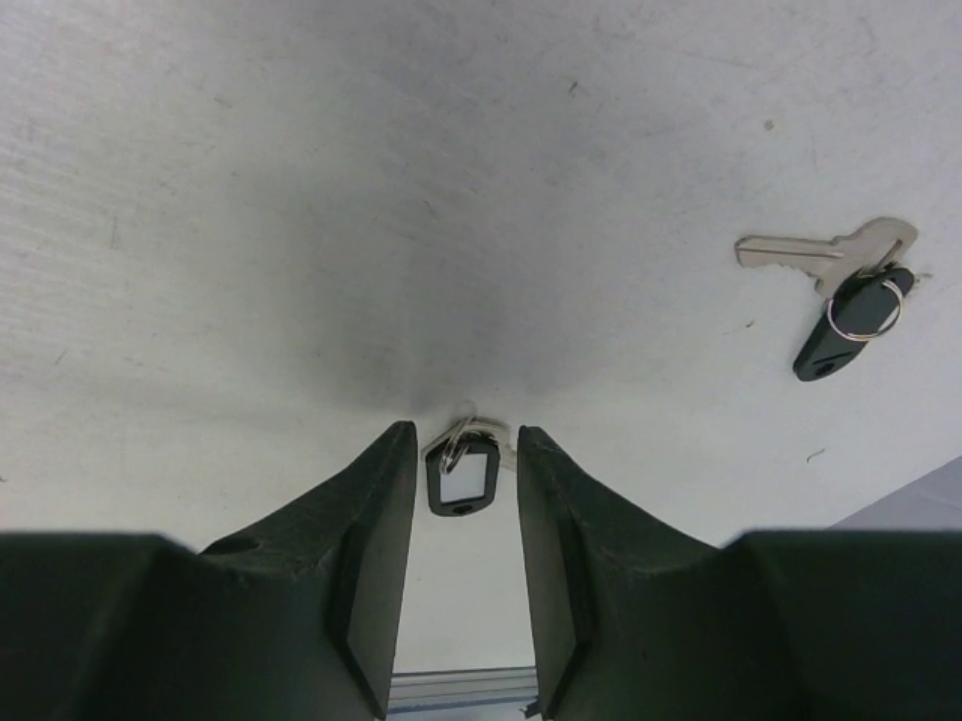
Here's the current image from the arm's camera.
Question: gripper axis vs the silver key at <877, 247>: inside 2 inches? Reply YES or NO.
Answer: NO.

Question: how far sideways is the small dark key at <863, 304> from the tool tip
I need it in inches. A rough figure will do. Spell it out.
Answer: Right four inches.

